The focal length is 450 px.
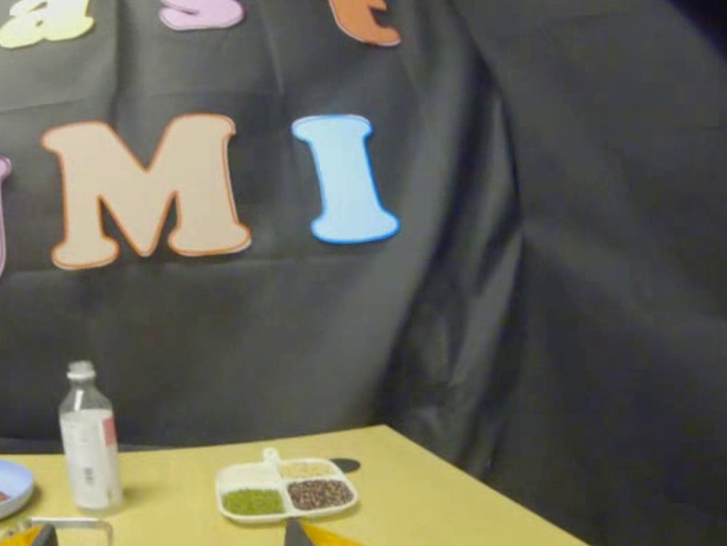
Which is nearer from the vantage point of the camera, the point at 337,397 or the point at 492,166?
the point at 337,397

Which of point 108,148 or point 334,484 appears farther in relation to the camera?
point 108,148

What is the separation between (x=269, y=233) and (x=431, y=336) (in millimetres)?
378

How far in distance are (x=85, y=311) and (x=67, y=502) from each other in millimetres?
426

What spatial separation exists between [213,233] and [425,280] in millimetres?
413

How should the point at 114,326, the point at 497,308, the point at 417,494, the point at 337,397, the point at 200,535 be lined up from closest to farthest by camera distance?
1. the point at 200,535
2. the point at 417,494
3. the point at 114,326
4. the point at 337,397
5. the point at 497,308

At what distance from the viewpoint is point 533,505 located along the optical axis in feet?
2.781

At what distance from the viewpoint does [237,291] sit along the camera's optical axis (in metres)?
0.785

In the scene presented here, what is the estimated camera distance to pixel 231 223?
80.0cm

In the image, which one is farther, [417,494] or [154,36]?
[154,36]

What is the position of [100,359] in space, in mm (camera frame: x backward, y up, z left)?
(-689, -171, 461)

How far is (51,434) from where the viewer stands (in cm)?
63.6

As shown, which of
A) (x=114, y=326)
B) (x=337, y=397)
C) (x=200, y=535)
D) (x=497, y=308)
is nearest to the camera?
(x=200, y=535)

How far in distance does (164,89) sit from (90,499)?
33.56 inches

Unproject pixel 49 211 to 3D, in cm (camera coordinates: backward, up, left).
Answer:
(-68.2, 15.7, 55.3)

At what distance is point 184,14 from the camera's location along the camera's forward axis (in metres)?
0.846

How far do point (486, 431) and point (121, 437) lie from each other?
0.747 meters

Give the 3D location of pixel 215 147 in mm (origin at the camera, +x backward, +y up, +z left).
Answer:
(-812, 282, 259)

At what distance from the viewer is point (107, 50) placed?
0.767 meters

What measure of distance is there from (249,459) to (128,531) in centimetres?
24.0

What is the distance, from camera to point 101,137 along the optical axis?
73.6cm

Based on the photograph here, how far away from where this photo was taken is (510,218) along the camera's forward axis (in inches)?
38.44

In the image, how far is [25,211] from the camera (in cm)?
66.5
